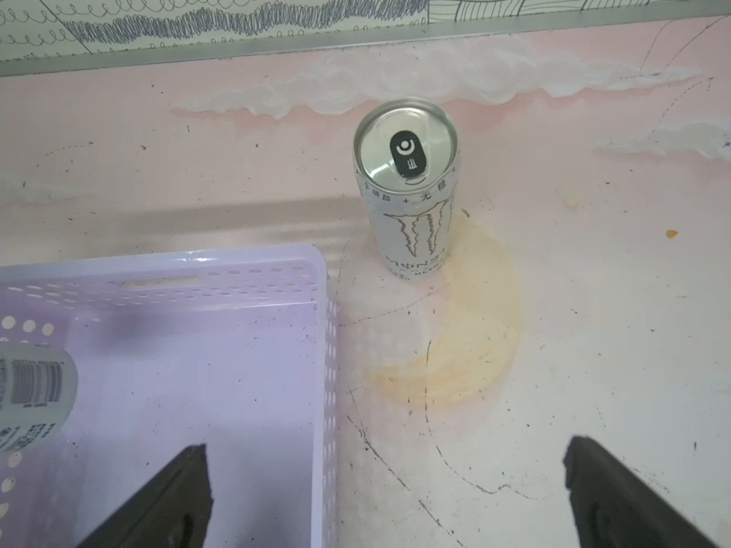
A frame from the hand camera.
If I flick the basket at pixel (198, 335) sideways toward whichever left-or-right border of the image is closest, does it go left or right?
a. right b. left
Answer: b.
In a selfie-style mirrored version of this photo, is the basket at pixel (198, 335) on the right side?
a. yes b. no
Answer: a.
